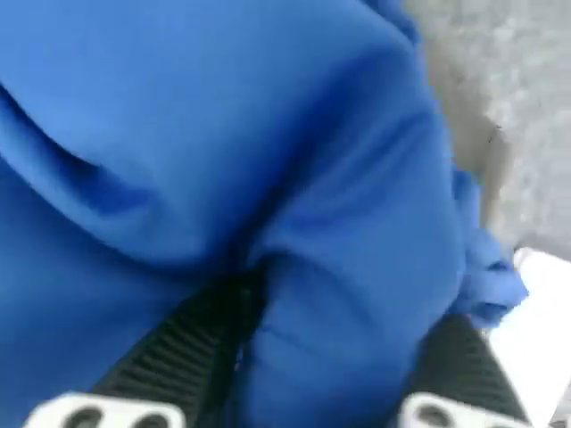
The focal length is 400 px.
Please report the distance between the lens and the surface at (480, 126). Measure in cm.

18.2

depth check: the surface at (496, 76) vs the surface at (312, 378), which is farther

surface at (496, 76)

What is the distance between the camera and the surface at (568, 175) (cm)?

19.9

